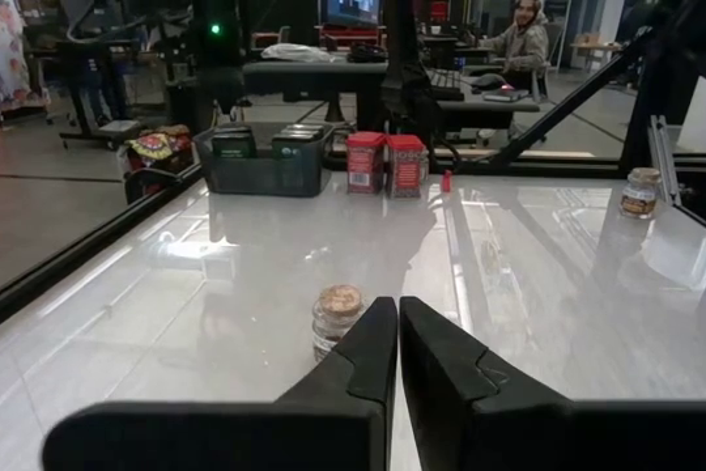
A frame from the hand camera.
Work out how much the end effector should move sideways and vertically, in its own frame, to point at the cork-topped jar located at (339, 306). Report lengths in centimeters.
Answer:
left by 2.4 centimetres; down by 8.2 centimetres
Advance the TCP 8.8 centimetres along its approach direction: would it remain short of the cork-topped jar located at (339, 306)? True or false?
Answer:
true
